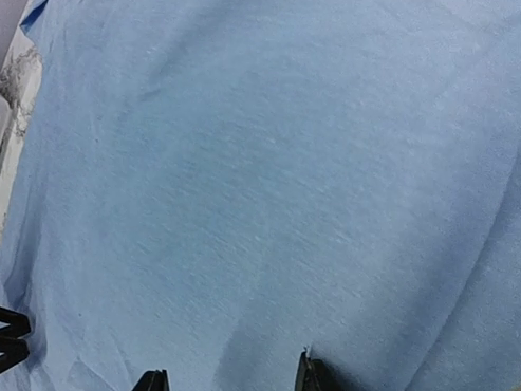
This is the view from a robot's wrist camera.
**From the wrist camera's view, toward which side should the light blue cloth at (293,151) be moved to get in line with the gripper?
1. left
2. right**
1. left

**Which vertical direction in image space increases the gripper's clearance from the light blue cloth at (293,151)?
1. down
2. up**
1. down

